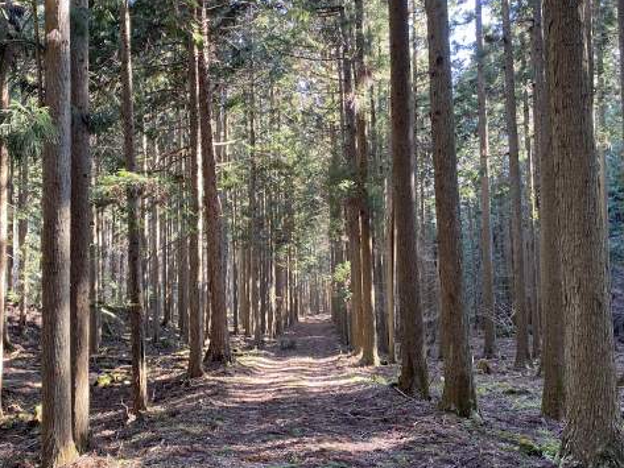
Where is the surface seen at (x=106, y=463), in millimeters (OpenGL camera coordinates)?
(-2383, -2655, -7052)

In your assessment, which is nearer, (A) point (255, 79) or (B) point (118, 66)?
(B) point (118, 66)

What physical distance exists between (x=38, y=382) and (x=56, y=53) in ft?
40.5

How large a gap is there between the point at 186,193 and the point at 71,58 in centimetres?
603

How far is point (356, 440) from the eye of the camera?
310 inches

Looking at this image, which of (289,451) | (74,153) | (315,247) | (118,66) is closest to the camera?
(289,451)

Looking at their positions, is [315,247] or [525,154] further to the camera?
[315,247]

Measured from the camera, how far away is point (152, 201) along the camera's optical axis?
488 inches

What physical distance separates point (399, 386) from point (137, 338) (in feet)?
15.5

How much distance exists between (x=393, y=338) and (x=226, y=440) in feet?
34.5

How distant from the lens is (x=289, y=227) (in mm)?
31134

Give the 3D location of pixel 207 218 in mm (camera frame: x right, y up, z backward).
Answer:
(-2696, 411, -15783)

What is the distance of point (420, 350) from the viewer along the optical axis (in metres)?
10.6

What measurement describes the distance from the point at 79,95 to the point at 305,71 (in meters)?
14.5

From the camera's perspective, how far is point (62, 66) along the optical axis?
23.0 feet

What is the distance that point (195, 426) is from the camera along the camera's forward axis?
30.0 ft

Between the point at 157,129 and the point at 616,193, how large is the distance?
103ft

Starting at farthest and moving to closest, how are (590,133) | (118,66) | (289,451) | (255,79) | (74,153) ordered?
1. (255,79)
2. (118,66)
3. (74,153)
4. (289,451)
5. (590,133)

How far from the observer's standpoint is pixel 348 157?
62.8 feet

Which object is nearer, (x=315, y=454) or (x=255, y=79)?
(x=315, y=454)

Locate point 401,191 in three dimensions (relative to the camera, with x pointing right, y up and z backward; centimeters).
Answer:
(154, 73, -1068)

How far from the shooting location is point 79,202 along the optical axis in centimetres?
879

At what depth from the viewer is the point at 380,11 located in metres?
18.9
